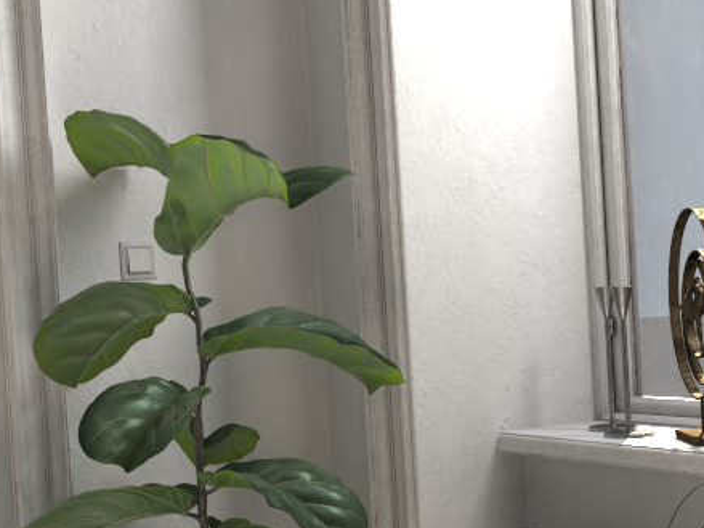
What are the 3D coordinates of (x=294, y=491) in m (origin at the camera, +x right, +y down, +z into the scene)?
(-0.10, 0.41, 2.54)

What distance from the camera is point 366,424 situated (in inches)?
116

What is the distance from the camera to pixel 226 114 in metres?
3.09

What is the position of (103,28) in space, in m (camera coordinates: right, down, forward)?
(-0.52, -0.49, 2.97)

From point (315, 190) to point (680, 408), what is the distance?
3.29 feet

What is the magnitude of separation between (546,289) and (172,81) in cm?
91

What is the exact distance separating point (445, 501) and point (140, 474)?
64 cm

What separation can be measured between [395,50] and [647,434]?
0.90 m

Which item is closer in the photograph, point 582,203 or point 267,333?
point 267,333

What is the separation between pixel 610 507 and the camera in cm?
276

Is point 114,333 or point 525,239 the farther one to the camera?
point 525,239

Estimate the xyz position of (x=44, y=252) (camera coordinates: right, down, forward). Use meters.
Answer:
(-0.62, -0.02, 2.85)

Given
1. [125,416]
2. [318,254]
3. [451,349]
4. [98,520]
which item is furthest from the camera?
[318,254]

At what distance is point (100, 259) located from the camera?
9.63 ft

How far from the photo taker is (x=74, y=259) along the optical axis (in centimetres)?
291

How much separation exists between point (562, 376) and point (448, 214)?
0.44 m

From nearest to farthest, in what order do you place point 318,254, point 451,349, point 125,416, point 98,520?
point 125,416, point 98,520, point 451,349, point 318,254

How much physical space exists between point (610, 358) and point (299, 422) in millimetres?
710

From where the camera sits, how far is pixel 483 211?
2968 millimetres

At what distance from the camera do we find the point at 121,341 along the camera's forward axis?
2851mm

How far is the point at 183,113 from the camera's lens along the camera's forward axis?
9.99 ft

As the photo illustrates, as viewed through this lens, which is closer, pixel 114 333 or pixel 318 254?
pixel 114 333

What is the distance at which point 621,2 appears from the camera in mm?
3039
